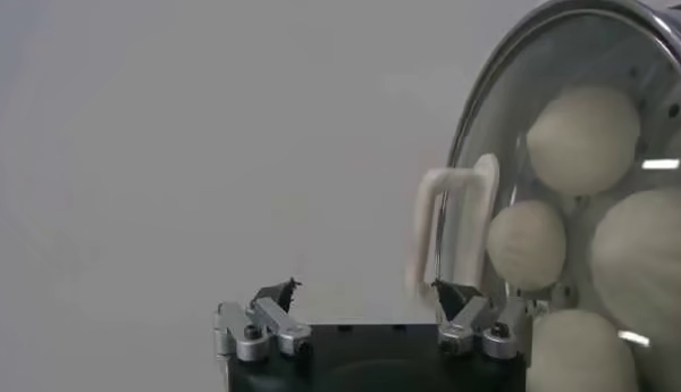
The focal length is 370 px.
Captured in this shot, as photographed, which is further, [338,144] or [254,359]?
[338,144]

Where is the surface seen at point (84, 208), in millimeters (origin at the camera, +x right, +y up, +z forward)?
(-353, -17, 514)

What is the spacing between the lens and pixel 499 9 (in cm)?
53.7

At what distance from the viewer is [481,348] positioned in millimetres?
151

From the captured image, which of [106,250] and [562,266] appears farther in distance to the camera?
[106,250]

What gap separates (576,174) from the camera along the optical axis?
0.257m

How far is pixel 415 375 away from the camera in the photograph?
136 mm

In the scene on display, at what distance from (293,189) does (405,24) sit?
11.14 inches

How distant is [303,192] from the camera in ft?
1.753

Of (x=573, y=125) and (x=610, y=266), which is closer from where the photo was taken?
(x=610, y=266)

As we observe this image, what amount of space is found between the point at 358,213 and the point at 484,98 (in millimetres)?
265

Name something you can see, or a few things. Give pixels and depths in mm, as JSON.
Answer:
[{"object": "cover", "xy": [514, 139], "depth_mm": 317}]

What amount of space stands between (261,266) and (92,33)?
38.7 centimetres

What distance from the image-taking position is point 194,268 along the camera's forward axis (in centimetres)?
52.9

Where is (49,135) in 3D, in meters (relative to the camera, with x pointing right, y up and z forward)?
(-0.392, 0.081, 0.504)

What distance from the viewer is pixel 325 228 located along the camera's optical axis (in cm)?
53.9

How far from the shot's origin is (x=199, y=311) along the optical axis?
0.531 m

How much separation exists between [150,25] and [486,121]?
0.457m
